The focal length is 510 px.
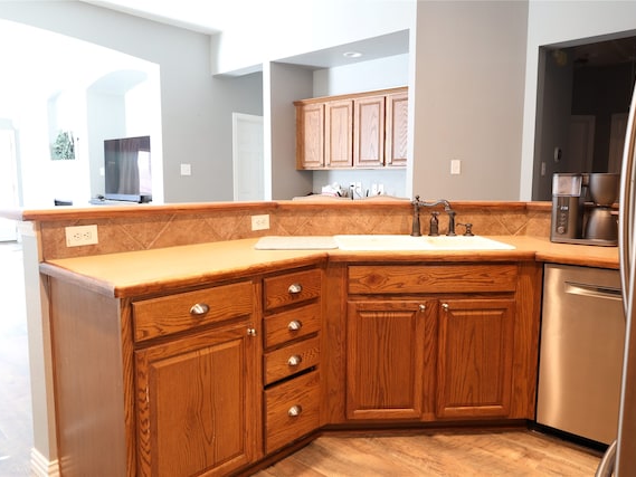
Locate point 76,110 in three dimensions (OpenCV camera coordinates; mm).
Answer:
(-3912, -2084, 8281)

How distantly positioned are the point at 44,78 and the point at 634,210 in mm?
9237

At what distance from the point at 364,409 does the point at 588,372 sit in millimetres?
921

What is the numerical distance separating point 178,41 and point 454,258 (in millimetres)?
4611

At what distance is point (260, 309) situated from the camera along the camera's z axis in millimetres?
1819

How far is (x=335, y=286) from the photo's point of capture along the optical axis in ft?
6.85

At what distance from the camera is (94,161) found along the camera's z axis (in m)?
8.07

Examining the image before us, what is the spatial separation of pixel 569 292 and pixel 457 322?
0.46 m

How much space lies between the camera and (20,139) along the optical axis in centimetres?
948

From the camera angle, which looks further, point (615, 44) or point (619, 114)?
point (619, 114)

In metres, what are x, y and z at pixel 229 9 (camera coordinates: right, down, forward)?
(-0.88, -2.29, 5.08)

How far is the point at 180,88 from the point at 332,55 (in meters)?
1.77

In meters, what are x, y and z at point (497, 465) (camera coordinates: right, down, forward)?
(0.72, 0.91, 2.00)

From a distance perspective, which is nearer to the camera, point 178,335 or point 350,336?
point 178,335

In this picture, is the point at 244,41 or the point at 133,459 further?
the point at 244,41

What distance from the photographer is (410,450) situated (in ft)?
6.93

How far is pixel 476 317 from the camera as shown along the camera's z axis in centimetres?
212

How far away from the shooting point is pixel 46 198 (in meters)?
9.45

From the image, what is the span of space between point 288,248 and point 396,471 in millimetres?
980

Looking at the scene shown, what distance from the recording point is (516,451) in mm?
2096

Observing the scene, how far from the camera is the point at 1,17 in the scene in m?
4.32

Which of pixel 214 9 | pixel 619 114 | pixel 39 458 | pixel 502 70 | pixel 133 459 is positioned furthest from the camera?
pixel 619 114

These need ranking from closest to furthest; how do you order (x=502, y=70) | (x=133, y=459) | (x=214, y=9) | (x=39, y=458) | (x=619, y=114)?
(x=133, y=459) → (x=39, y=458) → (x=502, y=70) → (x=214, y=9) → (x=619, y=114)
